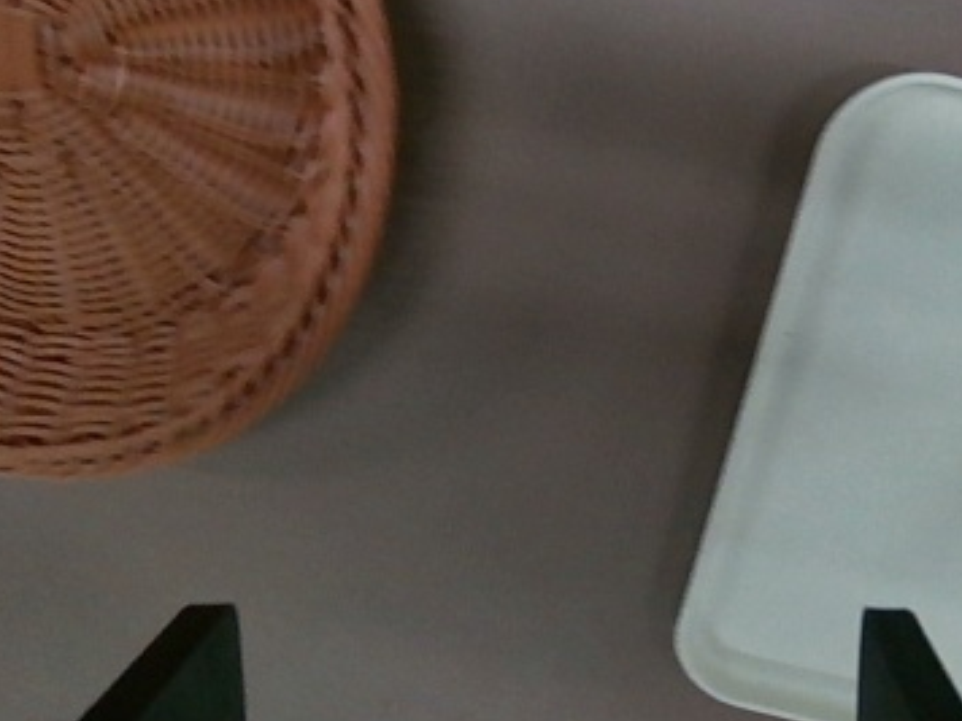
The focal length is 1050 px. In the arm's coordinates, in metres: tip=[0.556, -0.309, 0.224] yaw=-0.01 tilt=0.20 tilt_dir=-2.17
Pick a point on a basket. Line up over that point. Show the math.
Basket: pixel (25, 68)
Where the gripper would land: (668, 227)
Error right in the image ~ -0.222 m
Error up in the image ~ 0.058 m
Image right, in the arm's axes = (cos(yaw), sin(yaw)) = (cos(-0.01), sin(-0.01)) = (1.000, -0.010)
Image up, in the arm's axes = (-sin(yaw), cos(yaw)) = (0.010, 1.000)
Move = error right * image right + error up * image up = -0.222 * (1.000, -0.010) + 0.058 * (0.010, 1.000) = (-0.221, 0.060) m
New position = tip + move = (0.556, -0.309) + (-0.221, 0.060) = (0.335, -0.249) m
Length of the move = sqrt((-0.221)**2 + 0.060**2) = 0.229 m
Lined up already (within 0.02 m)? 0.229 >= 0.02, so no
